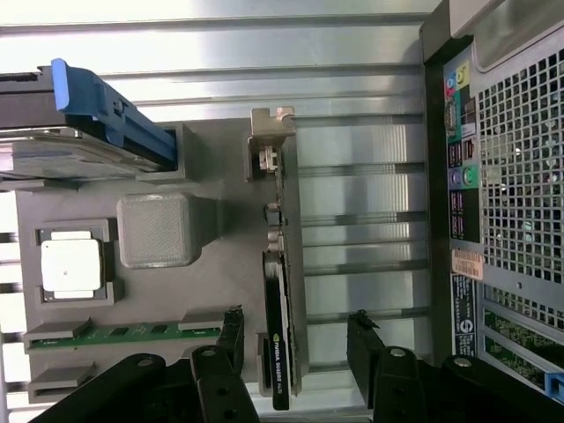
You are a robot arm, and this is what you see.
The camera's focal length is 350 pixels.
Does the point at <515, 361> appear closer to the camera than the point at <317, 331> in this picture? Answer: Yes
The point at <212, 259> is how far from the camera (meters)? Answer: Approximately 0.272 m
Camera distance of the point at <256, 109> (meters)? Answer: Approximately 0.149 m
